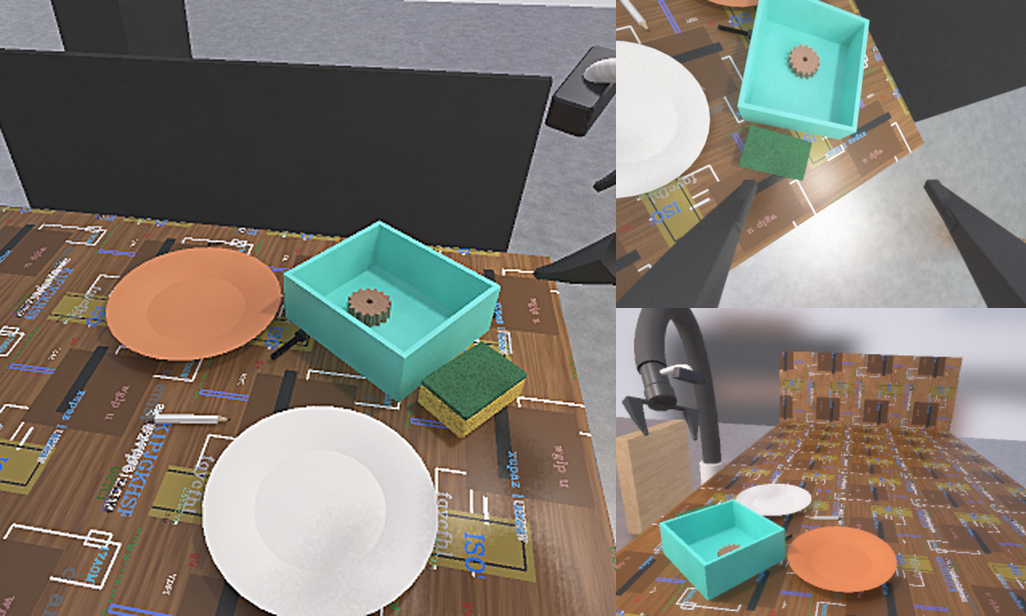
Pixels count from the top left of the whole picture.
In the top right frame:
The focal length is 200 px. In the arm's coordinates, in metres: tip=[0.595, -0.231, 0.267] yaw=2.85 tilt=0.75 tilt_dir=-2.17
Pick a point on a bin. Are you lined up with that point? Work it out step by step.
Bin: pixel (814, 92)
Going straight down, the gripper lands at: (796, 176)
Error right in the picture ≈ 0.037 m
Error up in the picture ≈ 0.151 m
Picture right, in the arm's axes = (cos(yaw), sin(yaw)) = (cos(2.85), sin(2.85)) = (-0.958, 0.287)
Picture up, in the arm's axes = (-sin(yaw), cos(yaw)) = (-0.287, -0.958)
Move = error right × picture right + error up × picture up = 0.037 × (-0.958, 0.287) + 0.151 × (-0.287, -0.958) = (-0.079, -0.134) m
New position = tip + move = (0.595, -0.231) + (-0.079, -0.134) = (0.516, -0.365) m
Length of the move = √((-0.079)² + (-0.134)²) = 0.156 m
Lined up (within 0.02 m)? 0.156 ≥ 0.02, so no
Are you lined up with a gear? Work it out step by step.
Gear: pixel (804, 61)
Going straight down, the gripper lands at: (796, 176)
Error right in the picture ≈ 0.013 m
Error up in the picture ≈ 0.195 m
Picture right, in the arm's axes = (cos(yaw), sin(yaw)) = (cos(2.85), sin(2.85)) = (-0.958, 0.287)
Picture up, in the arm's axes = (-sin(yaw), cos(yaw)) = (-0.287, -0.958)
Move = error right × picture right + error up × picture up = 0.013 × (-0.958, 0.287) + 0.195 × (-0.287, -0.958) = (-0.068, -0.183) m
New position = tip + move = (0.595, -0.231) + (-0.068, -0.183) = (0.527, -0.414) m
Length of the move = √((-0.068)² + (-0.183)²) = 0.195 m
Lined up (within 0.02 m)? 0.195 ≥ 0.02, so no
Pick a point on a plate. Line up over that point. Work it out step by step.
Plate: pixel (655, 119)
Going straight down, the gripper lands at: (796, 176)
Error right in the picture ≈ -0.201 m
Error up in the picture ≈ 0.083 m
Picture right, in the arm's axes = (cos(yaw), sin(yaw)) = (cos(2.85), sin(2.85)) = (-0.958, 0.287)
Picture up, in the arm's axes = (-sin(yaw), cos(yaw)) = (-0.287, -0.958)
Move = error right × picture right + error up × picture up = -0.201 × (-0.958, 0.287) + 0.083 × (-0.287, -0.958) = (0.169, -0.137) m
New position = tip + move = (0.595, -0.231) + (0.169, -0.137) = (0.764, -0.368) m
Length of the move = √(0.169² + (-0.137)²) = 0.218 m
Already lined up (within 0.02 m)? 0.218 ≥ 0.02, so no
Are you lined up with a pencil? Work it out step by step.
Pencil: pixel (634, 13)
Going straight down, the gripper lands at: (796, 176)
Error right in the picture ≈ -0.233 m
Error up in the picture ≈ 0.235 m
Picture right, in the arm's axes = (cos(yaw), sin(yaw)) = (cos(2.85), sin(2.85)) = (-0.958, 0.287)
Picture up, in the arm's axes = (-sin(yaw), cos(yaw)) = (-0.287, -0.958)
Move = error right × picture right + error up × picture up = -0.233 × (-0.958, 0.287) + 0.235 × (-0.287, -0.958) = (0.156, -0.292) m
New position = tip + move = (0.595, -0.231) + (0.156, -0.292) = (0.751, -0.523) m
Length of the move = √(0.156² + (-0.292)²) = 0.331 m
Lined up (within 0.02 m)? 0.331 ≥ 0.02, so no
